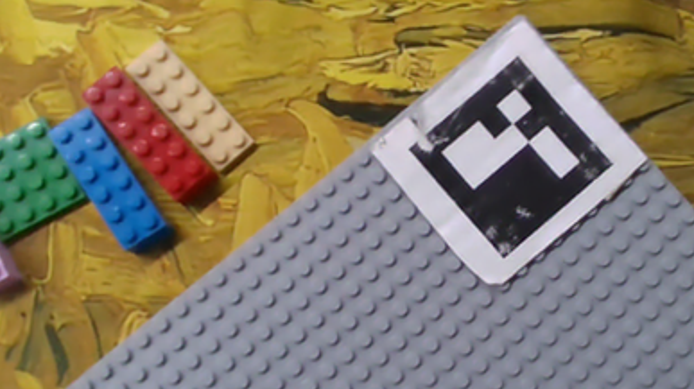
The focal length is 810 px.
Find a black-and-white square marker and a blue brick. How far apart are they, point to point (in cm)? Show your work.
Black-and-white square marker: at (508, 151), depth: about 28.1 cm
Blue brick: at (130, 212), depth: about 27.1 cm
Gap across the image: about 12.9 cm
Depth gap = 28.1 - 27.1 = 1.0 cm
Distance = sqrt(gap across the image^2 + depth gap^2) = sqrt(12.9^2 + 1.0^2) = 12.9 cm
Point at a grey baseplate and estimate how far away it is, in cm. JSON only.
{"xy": [339, 366], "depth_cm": 27.5}
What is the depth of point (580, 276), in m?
0.279
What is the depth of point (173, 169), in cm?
27.2
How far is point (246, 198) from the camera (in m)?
0.281
